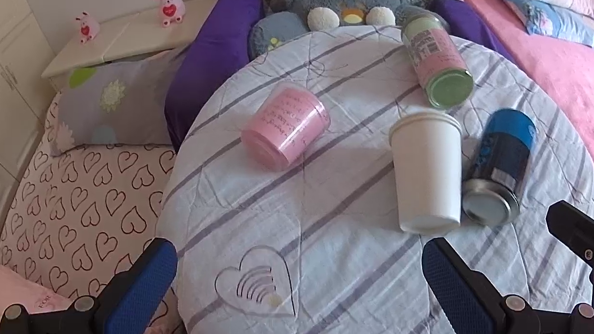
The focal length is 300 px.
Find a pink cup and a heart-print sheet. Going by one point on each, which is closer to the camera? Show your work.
Pink cup: at (292, 117), depth ≈ 26.5 cm
Heart-print sheet: at (83, 212), depth ≈ 76.0 cm
Depths: 26.5 < 76.0
Answer: pink cup
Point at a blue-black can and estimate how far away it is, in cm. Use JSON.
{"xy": [491, 188], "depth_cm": 20.5}
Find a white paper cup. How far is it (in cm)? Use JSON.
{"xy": [425, 141], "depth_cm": 23.0}
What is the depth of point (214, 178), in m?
0.290
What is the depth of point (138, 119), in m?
0.855
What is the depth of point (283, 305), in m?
0.213
